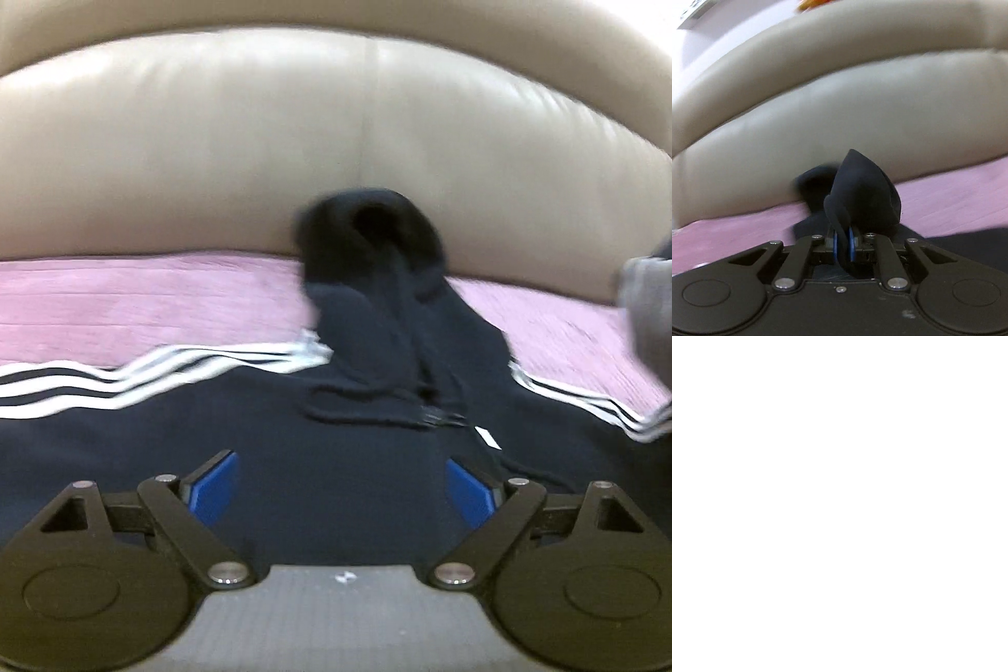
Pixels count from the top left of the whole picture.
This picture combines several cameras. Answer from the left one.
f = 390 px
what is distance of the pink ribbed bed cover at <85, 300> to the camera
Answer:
It's roughly 39 cm from the lens.
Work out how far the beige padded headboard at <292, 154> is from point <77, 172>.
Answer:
Approximately 31 cm.
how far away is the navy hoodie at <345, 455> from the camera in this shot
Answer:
Looks like 27 cm.
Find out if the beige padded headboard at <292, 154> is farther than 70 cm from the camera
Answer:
nope
